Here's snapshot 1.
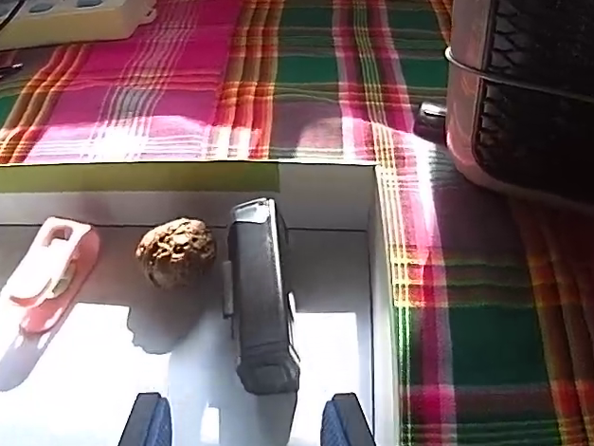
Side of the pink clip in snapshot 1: left.
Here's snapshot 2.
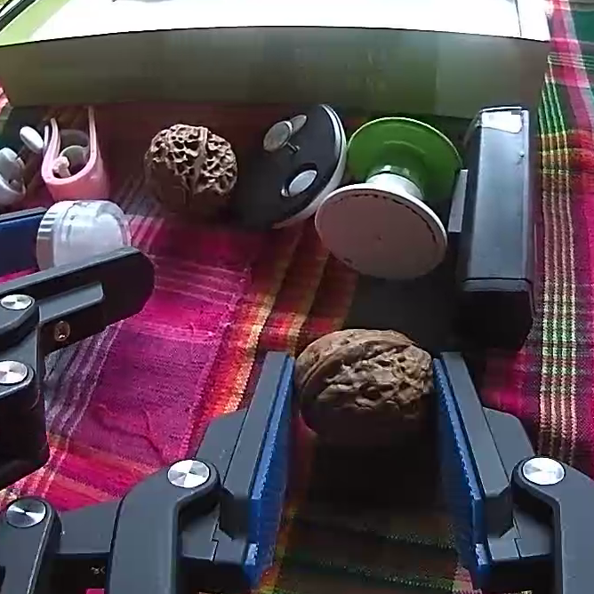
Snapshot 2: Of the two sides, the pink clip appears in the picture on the left.
